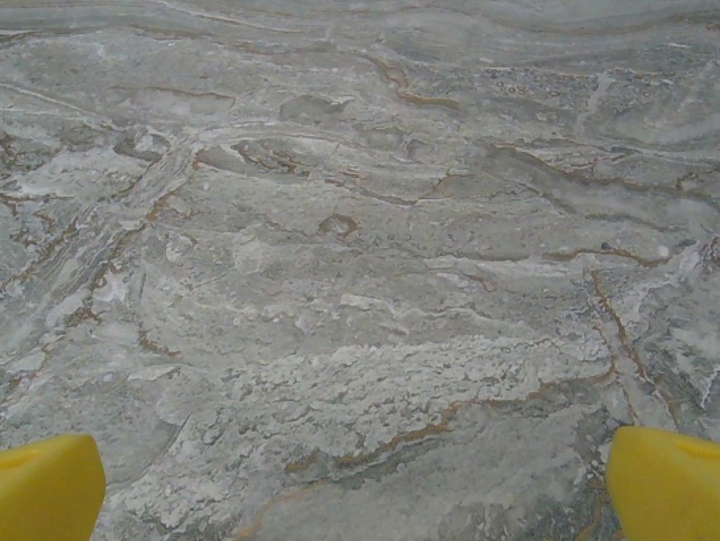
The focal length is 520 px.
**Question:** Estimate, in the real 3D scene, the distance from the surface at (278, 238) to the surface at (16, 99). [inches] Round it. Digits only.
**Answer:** 7

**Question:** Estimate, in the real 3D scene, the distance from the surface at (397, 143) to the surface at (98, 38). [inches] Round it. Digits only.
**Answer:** 8

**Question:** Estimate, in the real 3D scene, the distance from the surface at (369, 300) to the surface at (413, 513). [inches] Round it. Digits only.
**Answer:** 3

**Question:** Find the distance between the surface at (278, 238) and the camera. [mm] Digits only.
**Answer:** 201

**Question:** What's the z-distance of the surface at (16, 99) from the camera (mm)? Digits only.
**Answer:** 257

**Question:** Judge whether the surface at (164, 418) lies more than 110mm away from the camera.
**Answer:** yes

